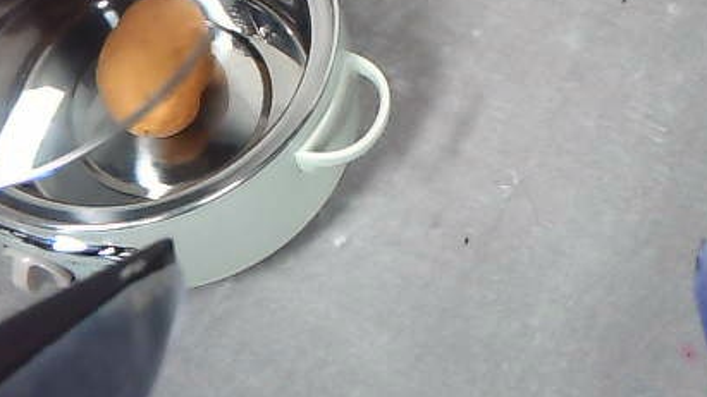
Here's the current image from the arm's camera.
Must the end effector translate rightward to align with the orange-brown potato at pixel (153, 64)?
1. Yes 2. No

2. No

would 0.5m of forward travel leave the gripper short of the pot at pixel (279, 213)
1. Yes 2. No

2. No

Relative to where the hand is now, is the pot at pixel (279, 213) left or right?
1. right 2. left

2. left

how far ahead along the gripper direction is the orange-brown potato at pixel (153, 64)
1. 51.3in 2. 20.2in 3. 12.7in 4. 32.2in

3. 12.7in

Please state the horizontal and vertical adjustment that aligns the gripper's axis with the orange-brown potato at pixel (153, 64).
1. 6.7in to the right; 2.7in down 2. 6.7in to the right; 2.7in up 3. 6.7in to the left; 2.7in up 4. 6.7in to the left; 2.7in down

4. 6.7in to the left; 2.7in down

